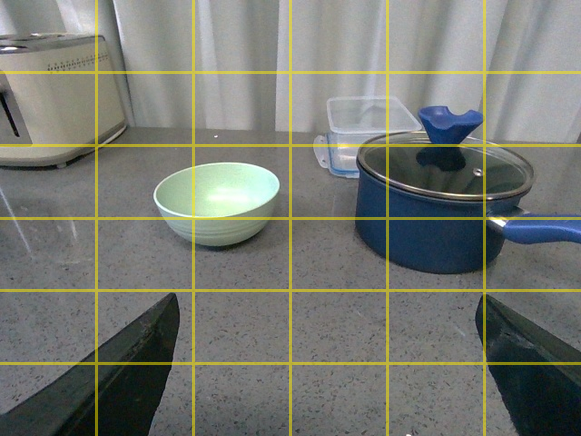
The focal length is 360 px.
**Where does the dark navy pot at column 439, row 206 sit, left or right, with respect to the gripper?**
right

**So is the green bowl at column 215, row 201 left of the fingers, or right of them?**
left

